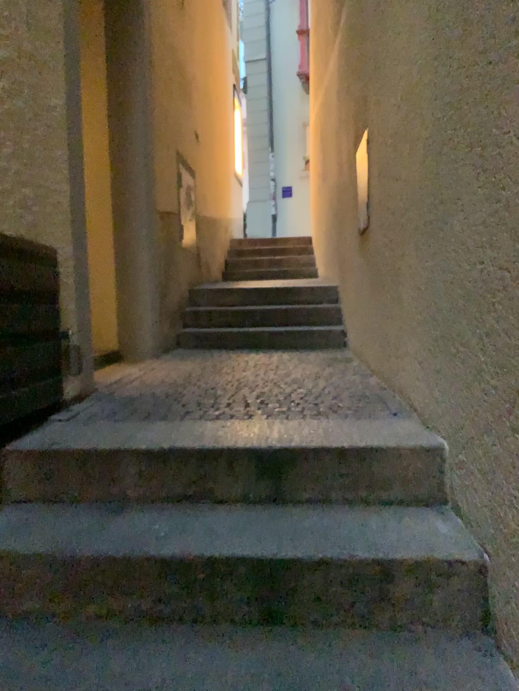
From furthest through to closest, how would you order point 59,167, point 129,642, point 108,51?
point 108,51 → point 59,167 → point 129,642

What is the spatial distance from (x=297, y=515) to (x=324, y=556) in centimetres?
21

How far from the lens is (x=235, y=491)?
1.67m

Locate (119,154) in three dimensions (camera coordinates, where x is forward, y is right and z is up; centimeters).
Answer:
(402, -97, 128)

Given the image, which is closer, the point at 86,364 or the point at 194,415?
the point at 194,415

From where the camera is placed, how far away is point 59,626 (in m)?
1.39

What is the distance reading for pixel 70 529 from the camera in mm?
1552

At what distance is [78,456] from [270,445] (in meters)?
0.58

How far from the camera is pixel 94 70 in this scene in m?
3.96

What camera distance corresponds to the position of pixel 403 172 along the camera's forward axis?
2.19m

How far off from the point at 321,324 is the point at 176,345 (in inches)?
48.0

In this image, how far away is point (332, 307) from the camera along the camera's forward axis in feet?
16.2

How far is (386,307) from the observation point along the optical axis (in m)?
2.63

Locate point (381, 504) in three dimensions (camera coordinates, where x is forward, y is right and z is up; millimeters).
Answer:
(1621, 343, -467)

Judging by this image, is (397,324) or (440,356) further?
(397,324)

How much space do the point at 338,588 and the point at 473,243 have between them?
2.88 feet

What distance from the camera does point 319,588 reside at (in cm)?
135

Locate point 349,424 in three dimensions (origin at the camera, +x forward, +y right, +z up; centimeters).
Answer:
(197, 31, -29)

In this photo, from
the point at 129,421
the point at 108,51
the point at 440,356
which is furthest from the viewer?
the point at 108,51

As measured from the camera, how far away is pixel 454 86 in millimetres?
1530

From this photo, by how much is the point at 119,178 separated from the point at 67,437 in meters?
2.59

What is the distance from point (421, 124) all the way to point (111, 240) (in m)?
2.70

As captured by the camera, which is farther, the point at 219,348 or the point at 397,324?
the point at 219,348
